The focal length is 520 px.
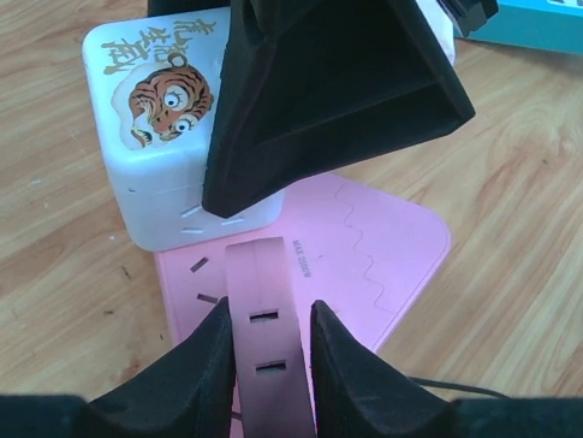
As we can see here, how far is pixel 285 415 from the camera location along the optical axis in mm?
115

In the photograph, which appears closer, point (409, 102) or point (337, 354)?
point (337, 354)

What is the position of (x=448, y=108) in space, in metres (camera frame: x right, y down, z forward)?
(0.039, -0.027, 0.131)

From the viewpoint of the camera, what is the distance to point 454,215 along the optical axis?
0.943 ft

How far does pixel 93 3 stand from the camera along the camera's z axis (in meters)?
0.280

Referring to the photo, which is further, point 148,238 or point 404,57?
point 148,238

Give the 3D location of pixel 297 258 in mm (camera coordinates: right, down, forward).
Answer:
(2, 15, 193)

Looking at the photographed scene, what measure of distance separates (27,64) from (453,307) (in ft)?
0.781

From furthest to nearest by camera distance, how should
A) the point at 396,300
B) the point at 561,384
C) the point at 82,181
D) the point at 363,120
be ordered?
the point at 561,384 > the point at 82,181 > the point at 396,300 > the point at 363,120

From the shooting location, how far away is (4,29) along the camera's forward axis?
0.829ft

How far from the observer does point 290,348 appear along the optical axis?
0.121 m

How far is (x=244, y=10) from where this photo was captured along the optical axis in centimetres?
9.8

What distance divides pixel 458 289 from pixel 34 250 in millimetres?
198

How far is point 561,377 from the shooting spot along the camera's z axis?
10.13 inches

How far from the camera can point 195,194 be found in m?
0.157

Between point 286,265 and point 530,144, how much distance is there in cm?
26.8

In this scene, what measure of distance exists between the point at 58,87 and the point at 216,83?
0.430 ft

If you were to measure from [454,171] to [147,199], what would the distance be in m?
0.207

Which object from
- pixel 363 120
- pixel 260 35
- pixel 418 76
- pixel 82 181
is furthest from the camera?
pixel 82 181

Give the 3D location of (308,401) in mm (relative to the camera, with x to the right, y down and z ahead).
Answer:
(4, 42, 117)

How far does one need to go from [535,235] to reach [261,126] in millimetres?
228

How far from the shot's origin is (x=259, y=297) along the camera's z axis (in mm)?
126

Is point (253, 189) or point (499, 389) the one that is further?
point (499, 389)
